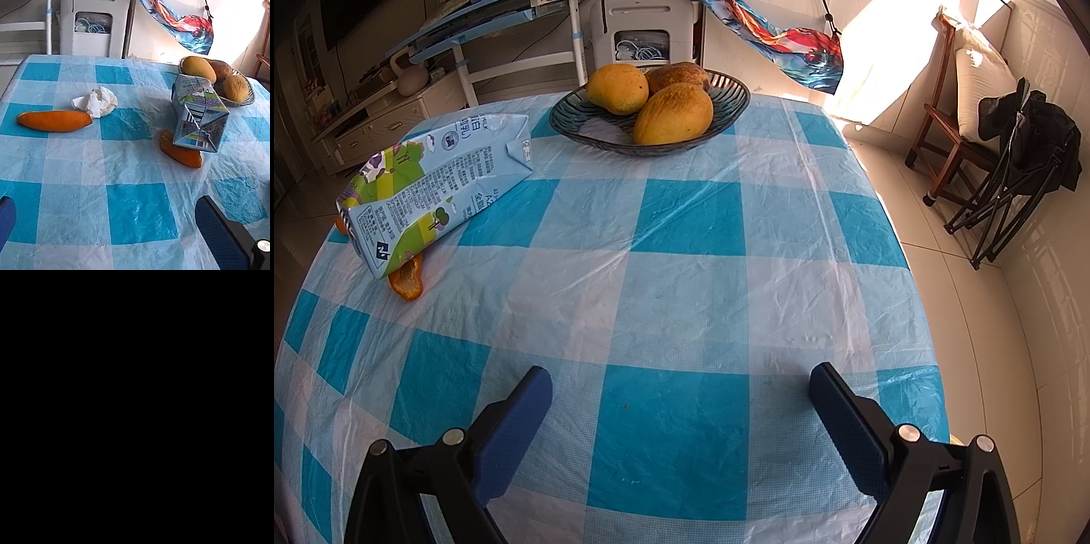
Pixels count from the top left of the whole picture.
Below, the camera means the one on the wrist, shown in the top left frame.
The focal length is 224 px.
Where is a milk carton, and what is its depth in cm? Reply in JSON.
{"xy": [199, 118], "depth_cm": 18.2}
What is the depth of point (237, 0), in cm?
94.9
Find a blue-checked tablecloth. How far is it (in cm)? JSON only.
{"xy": [91, 190], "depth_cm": 18.5}
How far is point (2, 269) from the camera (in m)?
0.123
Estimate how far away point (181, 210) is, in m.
0.177
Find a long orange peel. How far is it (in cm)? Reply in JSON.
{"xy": [55, 120], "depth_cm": 22.4}
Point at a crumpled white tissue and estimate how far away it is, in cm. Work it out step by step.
Location: (96, 102)
Opposite edges: (90, 93), (101, 117)
Apparent span = sqrt((101 - 90)^2 + (117 - 93)^2) = 26 px
Real span ≈ 3.1 cm
Distance = focal length * real span / apparent span = 224 * 3.1 / 26 = 26.7 cm
